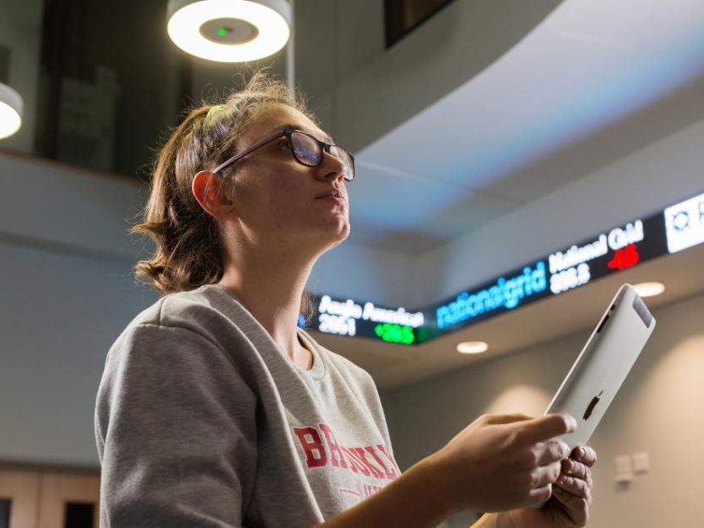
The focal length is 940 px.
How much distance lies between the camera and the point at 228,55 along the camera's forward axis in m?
3.86

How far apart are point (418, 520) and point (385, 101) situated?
4.35 metres

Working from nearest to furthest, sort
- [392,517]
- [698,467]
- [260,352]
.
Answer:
[392,517]
[260,352]
[698,467]

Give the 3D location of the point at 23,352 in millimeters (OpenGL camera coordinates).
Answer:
(-2044, -547, -5861)

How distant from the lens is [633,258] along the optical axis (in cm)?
486

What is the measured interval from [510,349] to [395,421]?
1582 millimetres

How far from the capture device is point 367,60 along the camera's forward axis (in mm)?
5589

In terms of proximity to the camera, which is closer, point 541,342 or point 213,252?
point 213,252

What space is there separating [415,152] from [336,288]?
1.64 metres

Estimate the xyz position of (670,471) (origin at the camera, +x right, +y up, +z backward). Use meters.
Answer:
(1.84, -1.20, -5.43)

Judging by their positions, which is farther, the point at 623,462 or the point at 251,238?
the point at 623,462

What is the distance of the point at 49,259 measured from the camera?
6.12 metres

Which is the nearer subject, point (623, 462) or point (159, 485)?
point (159, 485)

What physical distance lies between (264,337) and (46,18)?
222 inches

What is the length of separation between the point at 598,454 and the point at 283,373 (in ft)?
16.5

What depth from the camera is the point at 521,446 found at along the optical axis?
1.01 m

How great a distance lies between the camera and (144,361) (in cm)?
112

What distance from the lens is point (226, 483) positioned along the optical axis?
3.50 feet

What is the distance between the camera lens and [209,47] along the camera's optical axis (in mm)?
3822

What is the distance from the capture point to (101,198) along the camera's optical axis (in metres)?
6.20

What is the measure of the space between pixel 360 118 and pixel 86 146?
6.53ft

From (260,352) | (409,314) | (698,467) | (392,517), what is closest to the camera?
(392,517)

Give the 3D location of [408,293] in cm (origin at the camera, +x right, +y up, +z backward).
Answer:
(41, -22, -694)
